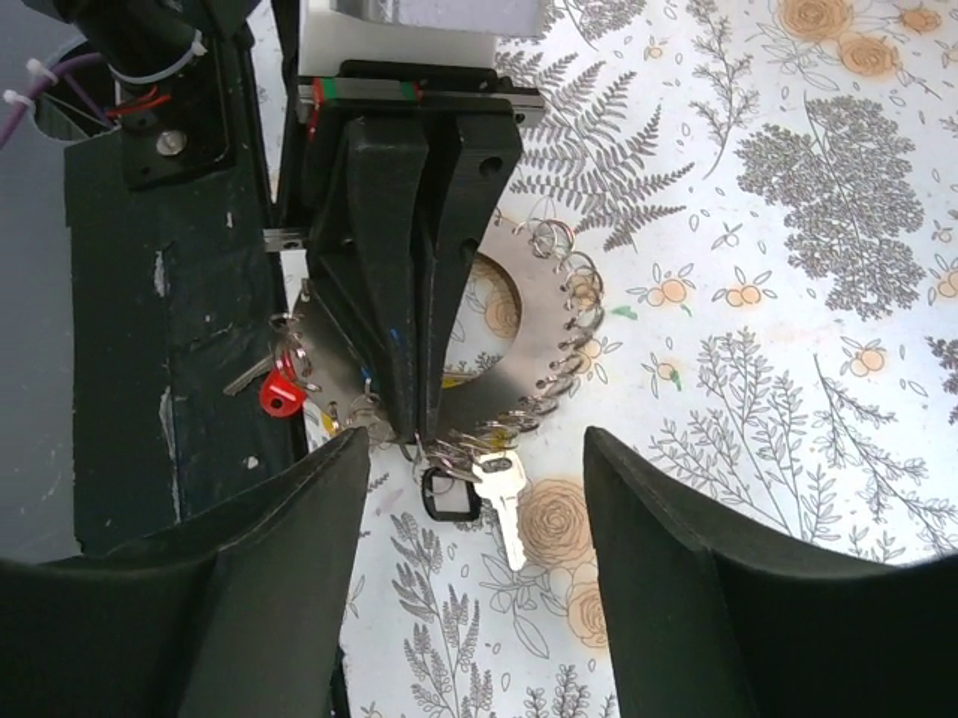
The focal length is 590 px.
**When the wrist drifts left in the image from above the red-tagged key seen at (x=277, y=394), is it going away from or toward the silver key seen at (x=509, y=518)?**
away from

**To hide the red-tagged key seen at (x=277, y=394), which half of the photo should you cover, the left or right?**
left

